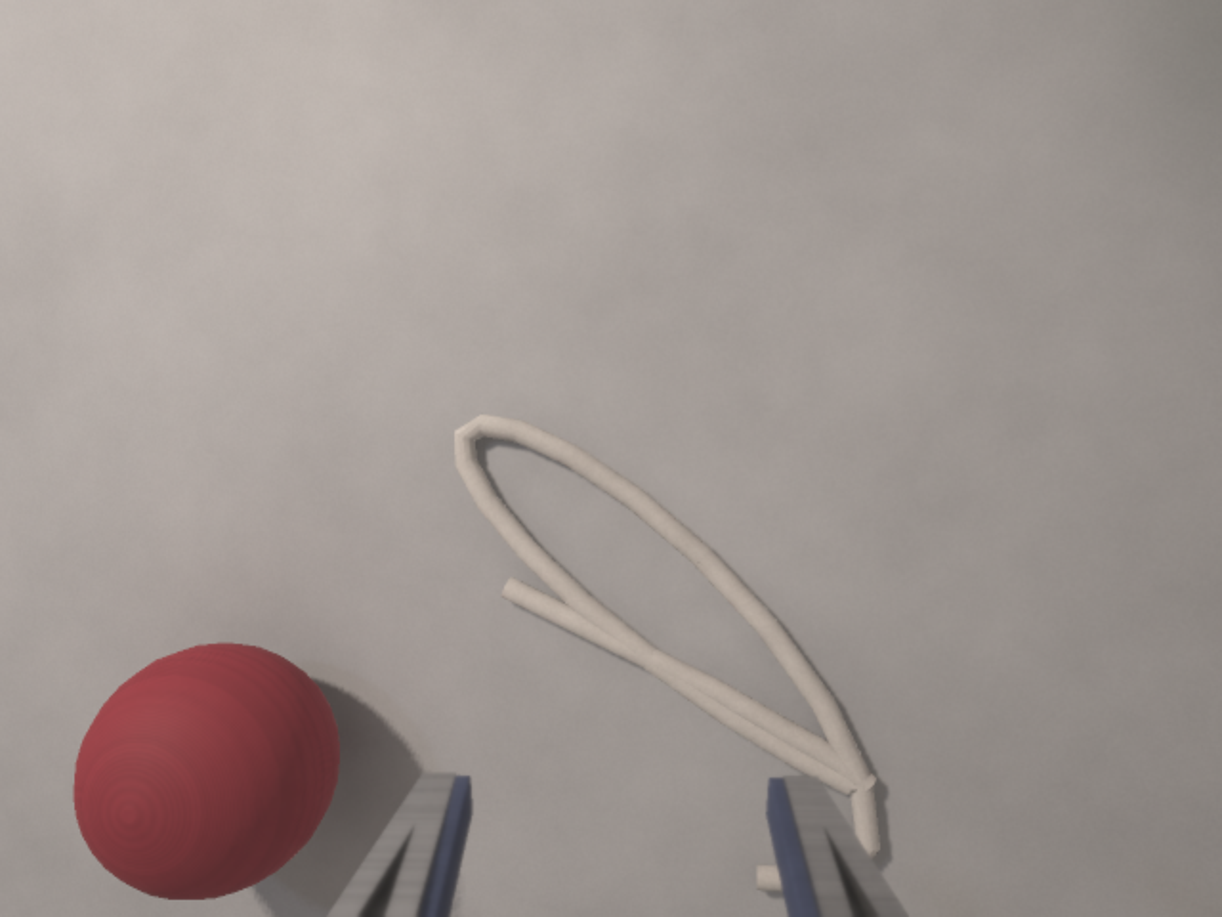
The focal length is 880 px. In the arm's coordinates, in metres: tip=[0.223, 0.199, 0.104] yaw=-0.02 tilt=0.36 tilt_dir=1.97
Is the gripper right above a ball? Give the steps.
Ball: pixel (207, 772)
Where the gripper would land: (683, 633)
Error right in the picture ≈ -0.094 m
Error up in the picture ≈ -0.022 m
Picture right, in the arm's axes = (cos(yaw), sin(yaw)) = (cos(-0.02), sin(-0.02)) = (1.000, -0.020)
Picture up, in the arm's axes = (-sin(yaw), cos(yaw)) = (0.020, 1.000)
Move = error right × picture right + error up × picture up = -0.094 × (1.000, -0.020) + (-0.022) × (0.020, 1.000) = (-0.094, -0.020) m
Goal = tip + move = (0.223, 0.199) + (-0.094, -0.020) = (0.129, 0.179) m
Distance to move = √((-0.094)² + (-0.020)²) = 0.096 m
Lined up (within 0.02 m)? 0.096 ≥ 0.02, so no
